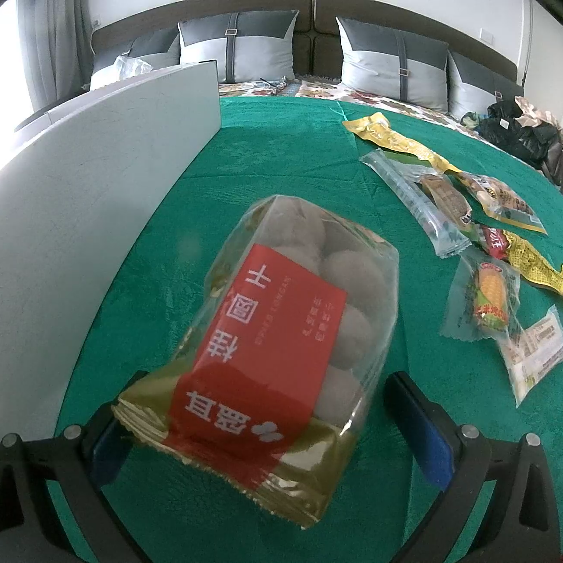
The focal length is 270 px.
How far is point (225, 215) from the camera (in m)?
0.184
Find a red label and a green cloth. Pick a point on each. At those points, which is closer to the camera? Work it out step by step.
Red label: pixel (245, 401), depth: about 6.4 cm
Green cloth: pixel (274, 145), depth: about 26.1 cm
Compare the depths: 6.4 < 26.1
Answer: red label
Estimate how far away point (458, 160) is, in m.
0.287
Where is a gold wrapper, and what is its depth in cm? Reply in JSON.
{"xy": [373, 127], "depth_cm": 27.3}
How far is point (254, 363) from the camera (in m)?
0.067
